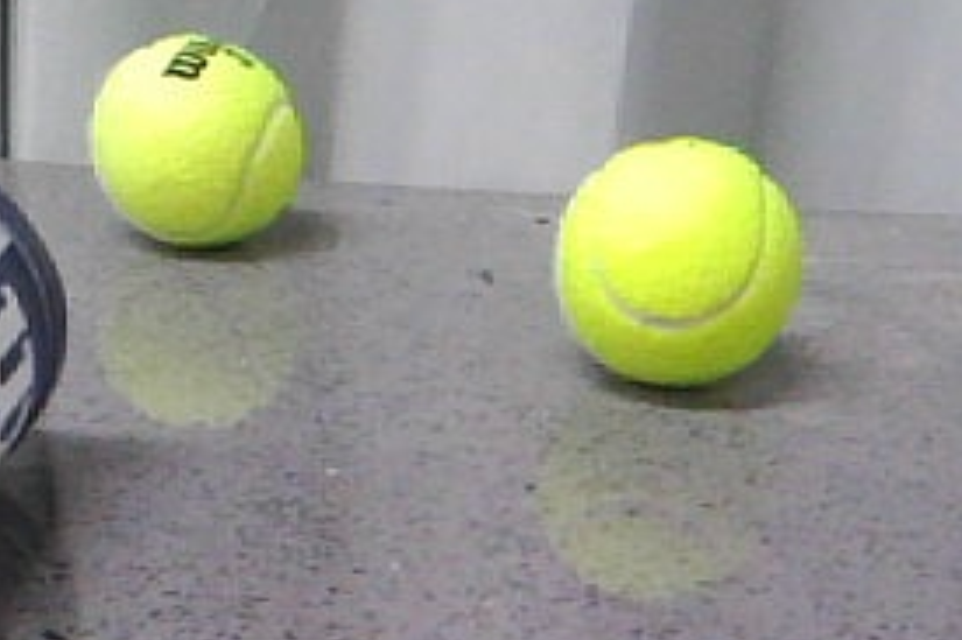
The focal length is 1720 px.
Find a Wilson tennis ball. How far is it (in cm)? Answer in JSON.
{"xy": [680, 239], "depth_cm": 44.1}
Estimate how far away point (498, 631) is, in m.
0.345
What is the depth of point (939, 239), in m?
0.643
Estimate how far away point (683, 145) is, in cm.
45.8
